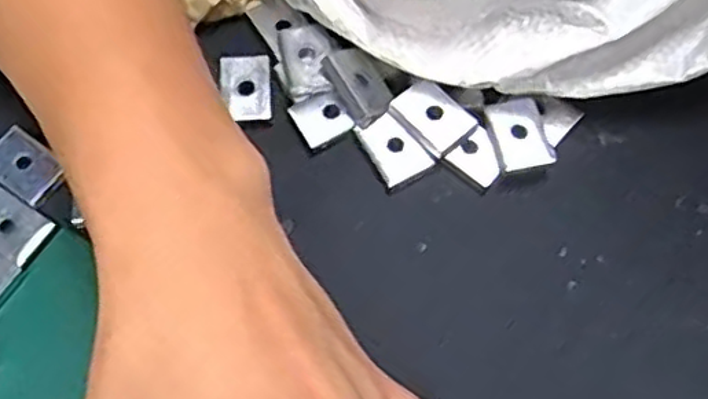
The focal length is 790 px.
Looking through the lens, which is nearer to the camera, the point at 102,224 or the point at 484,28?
the point at 102,224

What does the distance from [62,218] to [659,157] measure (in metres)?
0.22

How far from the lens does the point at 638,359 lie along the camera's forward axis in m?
0.27

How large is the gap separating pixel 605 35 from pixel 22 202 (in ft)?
0.71

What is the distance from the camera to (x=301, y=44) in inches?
12.00

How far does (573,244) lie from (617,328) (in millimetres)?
32

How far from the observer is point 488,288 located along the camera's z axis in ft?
0.91

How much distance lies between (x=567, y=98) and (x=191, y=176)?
0.14 metres

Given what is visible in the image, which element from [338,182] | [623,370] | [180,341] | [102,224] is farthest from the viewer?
[338,182]

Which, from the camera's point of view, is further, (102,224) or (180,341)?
(102,224)

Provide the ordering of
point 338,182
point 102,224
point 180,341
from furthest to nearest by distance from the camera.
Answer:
point 338,182 > point 102,224 > point 180,341

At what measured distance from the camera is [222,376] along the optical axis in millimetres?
203

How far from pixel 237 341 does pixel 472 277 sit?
102 mm

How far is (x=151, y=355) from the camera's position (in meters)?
0.21

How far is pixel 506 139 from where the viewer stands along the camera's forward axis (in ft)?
0.95

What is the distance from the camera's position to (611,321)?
0.894 ft

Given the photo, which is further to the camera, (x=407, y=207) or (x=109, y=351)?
(x=407, y=207)

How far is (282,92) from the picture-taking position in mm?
303

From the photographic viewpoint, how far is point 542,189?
0.956 feet

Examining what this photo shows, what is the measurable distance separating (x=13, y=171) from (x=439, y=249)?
158mm

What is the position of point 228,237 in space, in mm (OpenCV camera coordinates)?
(-36, 11, 229)

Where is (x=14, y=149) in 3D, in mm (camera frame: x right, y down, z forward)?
(-125, -19, 292)

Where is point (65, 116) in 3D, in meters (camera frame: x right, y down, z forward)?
(-0.088, -0.025, 0.241)
